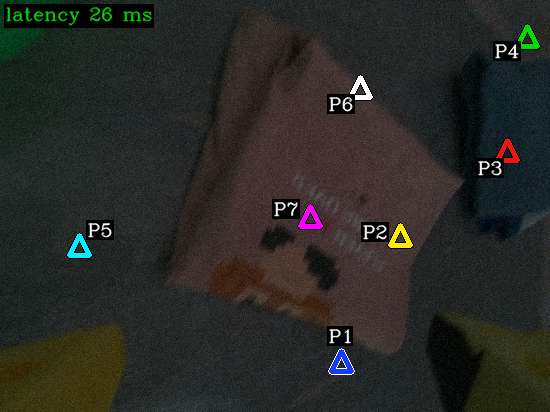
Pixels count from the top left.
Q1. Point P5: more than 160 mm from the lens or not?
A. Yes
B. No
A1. A

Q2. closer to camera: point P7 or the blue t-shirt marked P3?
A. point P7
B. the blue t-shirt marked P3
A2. A

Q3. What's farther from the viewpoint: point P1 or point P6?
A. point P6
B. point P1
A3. B

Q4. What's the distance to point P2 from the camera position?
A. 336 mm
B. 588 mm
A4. A

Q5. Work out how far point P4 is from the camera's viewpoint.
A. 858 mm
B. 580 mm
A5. B

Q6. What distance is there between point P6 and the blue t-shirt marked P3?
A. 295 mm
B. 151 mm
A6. A

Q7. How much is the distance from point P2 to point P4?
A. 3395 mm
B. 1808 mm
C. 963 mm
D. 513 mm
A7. D

